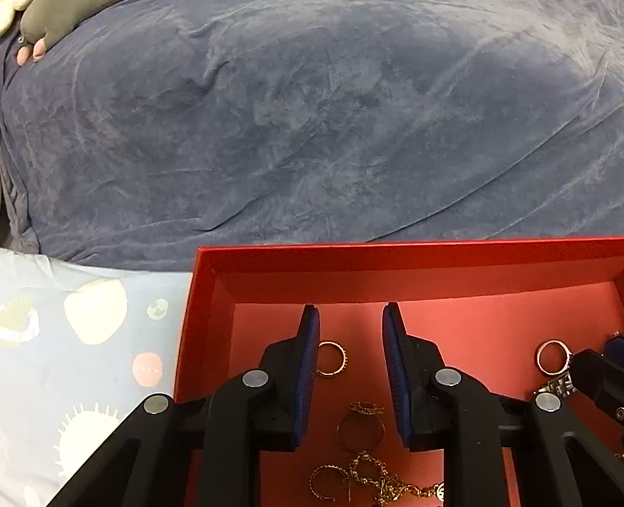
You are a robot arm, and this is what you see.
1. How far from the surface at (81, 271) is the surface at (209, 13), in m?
approx. 0.520 meters
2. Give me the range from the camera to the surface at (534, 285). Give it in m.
approx. 0.150 meters
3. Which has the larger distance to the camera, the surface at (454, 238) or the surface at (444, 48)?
the surface at (454, 238)
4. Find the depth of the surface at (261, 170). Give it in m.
approx. 0.585 meters
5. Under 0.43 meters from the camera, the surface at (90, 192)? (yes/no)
no
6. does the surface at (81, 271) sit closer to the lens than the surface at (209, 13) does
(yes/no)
yes
